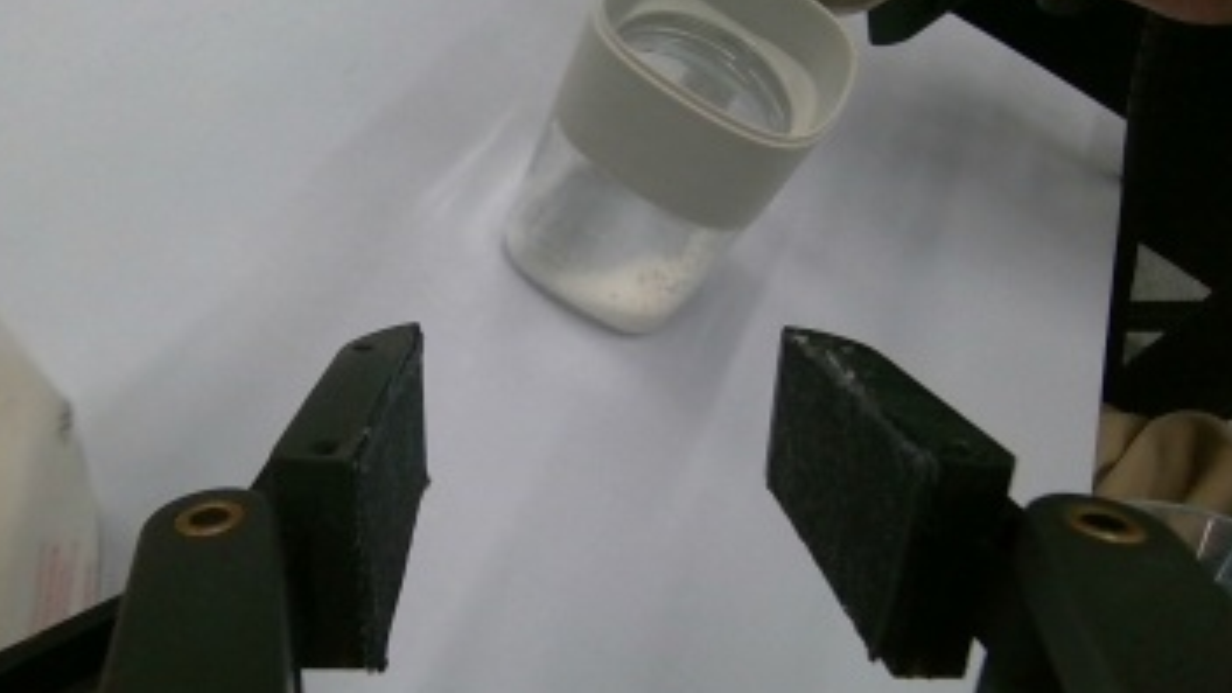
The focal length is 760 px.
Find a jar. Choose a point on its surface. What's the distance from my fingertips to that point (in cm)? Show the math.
Where the fingertips would meet: at (592, 388), depth ≈ 11.2 cm
Jar: at (684, 148), depth ≈ 20.1 cm
Ahead = object depth - fingertip depth = 20.1 - 11.2 = 8.9 cm
Right of the fingertips ≈ 3.2 cm
Down from the fingertips ≈ -6.2 cm
Distance = sqrt(ahead^2 + right^2 + down^2) = sqrt(8.9^2 + 3.2^2 + (-6.2)^2) = 11.3 cm
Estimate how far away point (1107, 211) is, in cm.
39.9
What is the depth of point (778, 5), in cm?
23.5
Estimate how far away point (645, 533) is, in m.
0.249
